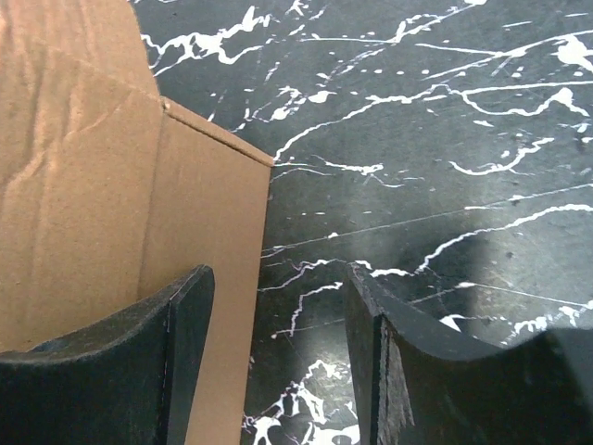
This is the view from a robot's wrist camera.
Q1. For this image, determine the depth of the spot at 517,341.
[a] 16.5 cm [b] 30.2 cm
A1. a

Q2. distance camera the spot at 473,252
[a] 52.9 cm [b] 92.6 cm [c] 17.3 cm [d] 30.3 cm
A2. c

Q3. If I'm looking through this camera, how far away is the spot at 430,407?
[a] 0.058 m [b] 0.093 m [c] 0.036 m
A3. a

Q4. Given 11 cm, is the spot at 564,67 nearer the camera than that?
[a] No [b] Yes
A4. a

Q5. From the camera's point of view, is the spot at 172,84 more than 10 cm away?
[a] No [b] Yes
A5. b

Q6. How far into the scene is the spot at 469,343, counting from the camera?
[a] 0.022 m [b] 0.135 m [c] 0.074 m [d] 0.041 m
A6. c

